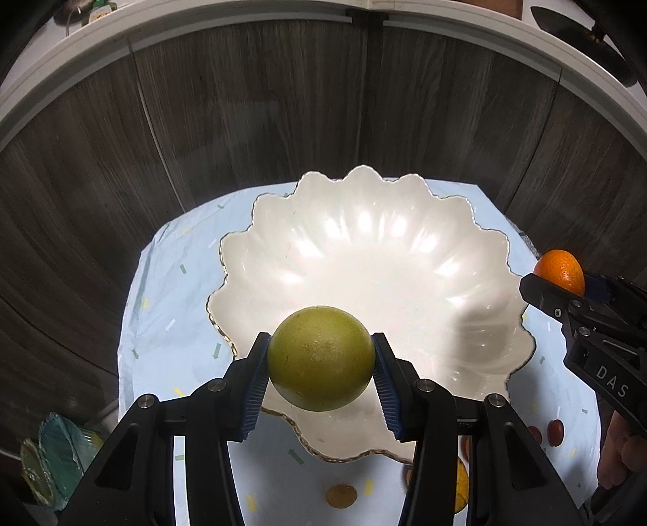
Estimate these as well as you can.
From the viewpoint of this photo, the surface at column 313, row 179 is 0.254 meters away.
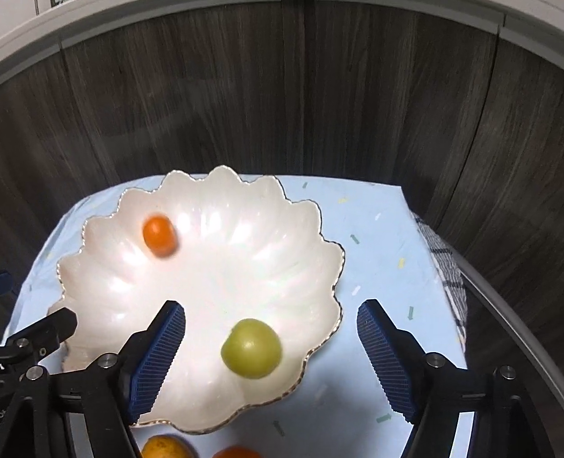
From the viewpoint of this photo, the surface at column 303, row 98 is 0.567 meters away.
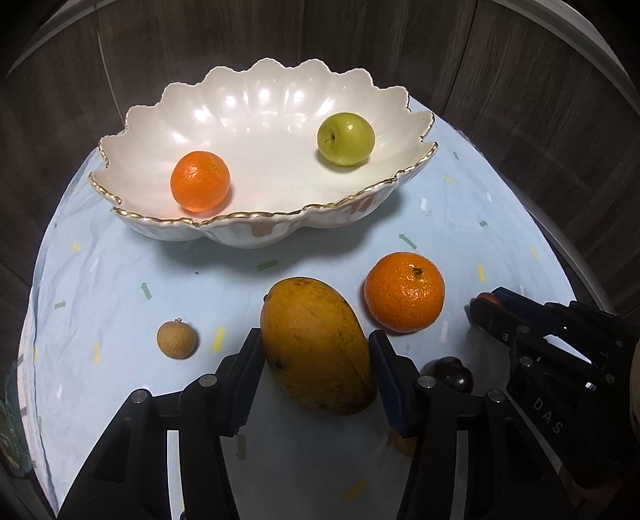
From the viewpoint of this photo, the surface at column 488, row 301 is 0.126 meters away.
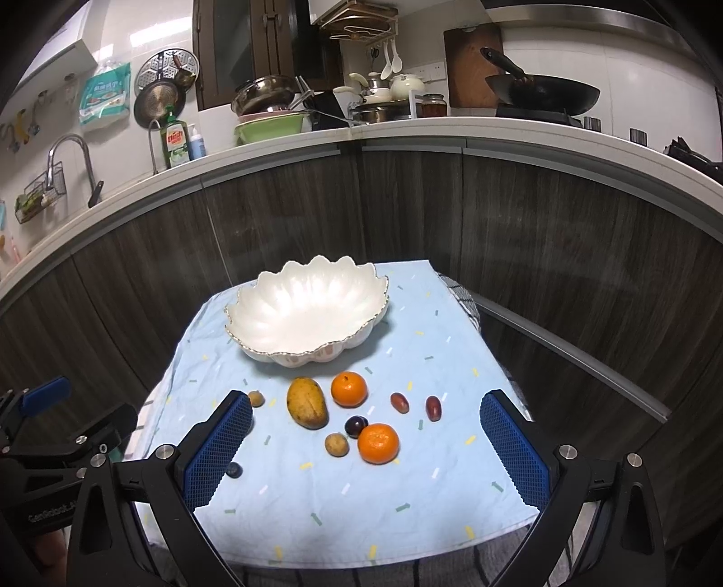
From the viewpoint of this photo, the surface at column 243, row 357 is 0.435 meters away.
